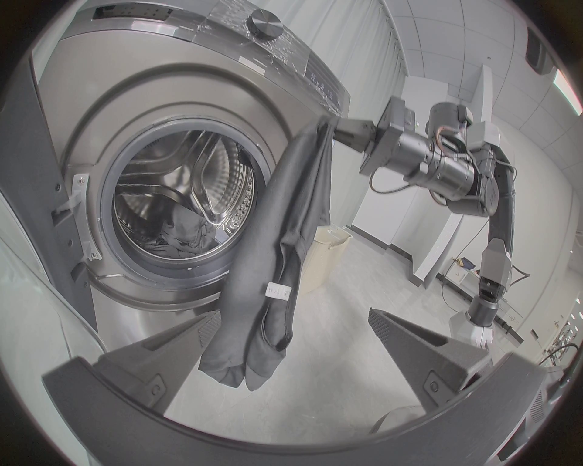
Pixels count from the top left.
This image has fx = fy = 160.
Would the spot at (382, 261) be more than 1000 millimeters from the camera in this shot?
Yes
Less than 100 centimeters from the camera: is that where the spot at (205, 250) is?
Yes
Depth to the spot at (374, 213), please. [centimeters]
~225.2 centimeters
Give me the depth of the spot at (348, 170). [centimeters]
~158.4 centimeters
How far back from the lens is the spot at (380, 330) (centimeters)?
~7.9 centimeters
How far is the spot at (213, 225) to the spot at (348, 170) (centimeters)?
~151.3 centimeters
